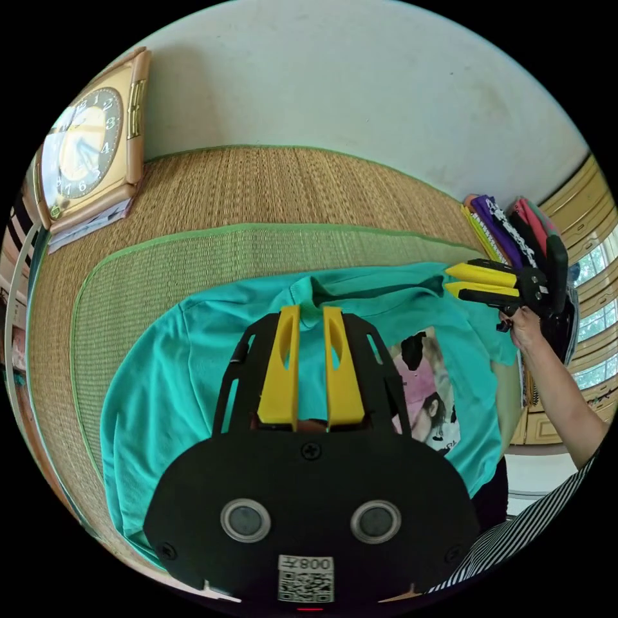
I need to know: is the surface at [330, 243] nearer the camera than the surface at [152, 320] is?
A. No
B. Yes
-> A
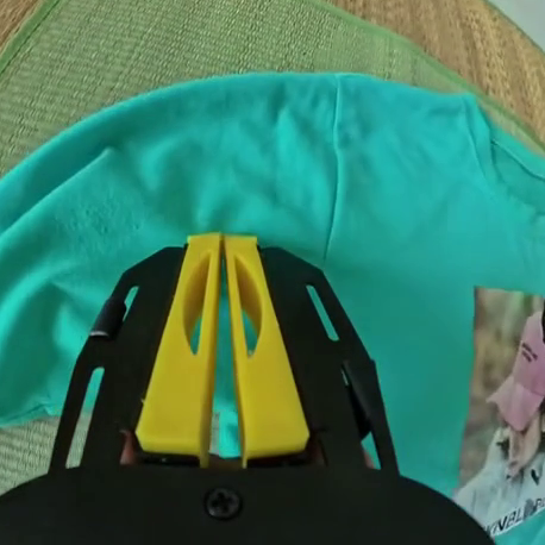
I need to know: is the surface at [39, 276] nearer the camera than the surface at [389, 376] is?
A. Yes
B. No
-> A
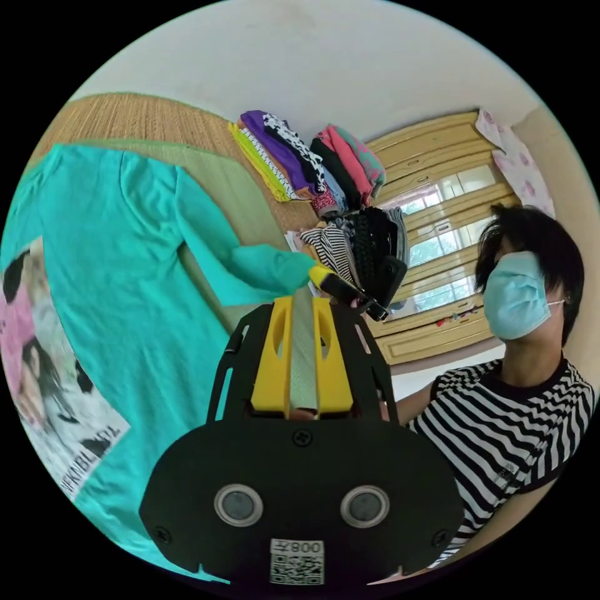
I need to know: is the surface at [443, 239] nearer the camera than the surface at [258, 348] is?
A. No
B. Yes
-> A
